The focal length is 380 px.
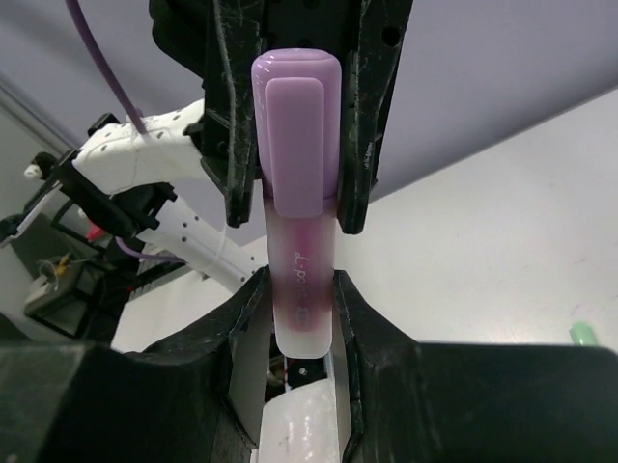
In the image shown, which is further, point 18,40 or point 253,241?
point 253,241

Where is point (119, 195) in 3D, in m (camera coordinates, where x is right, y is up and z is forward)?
(-0.224, 0.038, 0.426)

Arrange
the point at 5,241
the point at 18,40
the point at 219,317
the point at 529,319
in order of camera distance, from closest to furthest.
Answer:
the point at 219,317
the point at 529,319
the point at 18,40
the point at 5,241

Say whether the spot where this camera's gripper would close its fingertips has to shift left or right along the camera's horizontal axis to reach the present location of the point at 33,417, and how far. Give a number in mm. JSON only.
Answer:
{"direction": "left", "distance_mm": 17}

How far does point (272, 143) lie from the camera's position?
0.107 meters

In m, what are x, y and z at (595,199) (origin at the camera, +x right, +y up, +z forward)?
(0.421, 0.045, 0.568)

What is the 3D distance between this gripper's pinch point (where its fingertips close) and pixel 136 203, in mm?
361

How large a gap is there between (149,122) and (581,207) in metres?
0.604

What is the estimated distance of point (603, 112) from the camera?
665mm

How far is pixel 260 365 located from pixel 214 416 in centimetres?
4.5

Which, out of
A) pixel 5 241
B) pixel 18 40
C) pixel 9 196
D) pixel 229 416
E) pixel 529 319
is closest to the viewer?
pixel 229 416

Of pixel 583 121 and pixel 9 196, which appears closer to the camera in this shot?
pixel 583 121

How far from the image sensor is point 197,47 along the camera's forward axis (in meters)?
0.241

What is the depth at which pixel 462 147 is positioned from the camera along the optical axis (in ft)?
2.619

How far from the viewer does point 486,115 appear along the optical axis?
75.5 centimetres

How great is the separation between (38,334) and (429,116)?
2.652 metres

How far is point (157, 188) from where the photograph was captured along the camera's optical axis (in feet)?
1.513

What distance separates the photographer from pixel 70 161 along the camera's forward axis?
0.393 metres

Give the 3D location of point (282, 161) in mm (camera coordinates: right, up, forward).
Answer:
(-10, 19, 109)

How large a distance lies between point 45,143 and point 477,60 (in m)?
0.789

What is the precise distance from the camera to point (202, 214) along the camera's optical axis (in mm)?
852

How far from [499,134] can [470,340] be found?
46.9 cm

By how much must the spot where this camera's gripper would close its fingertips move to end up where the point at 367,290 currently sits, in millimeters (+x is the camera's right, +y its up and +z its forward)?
(94, -91, 521)

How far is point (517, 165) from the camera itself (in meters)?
0.684

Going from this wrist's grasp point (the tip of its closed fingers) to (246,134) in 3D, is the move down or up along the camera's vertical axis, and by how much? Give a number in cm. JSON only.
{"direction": "up", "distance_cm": 4.8}

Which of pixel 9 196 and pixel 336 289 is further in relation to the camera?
pixel 9 196
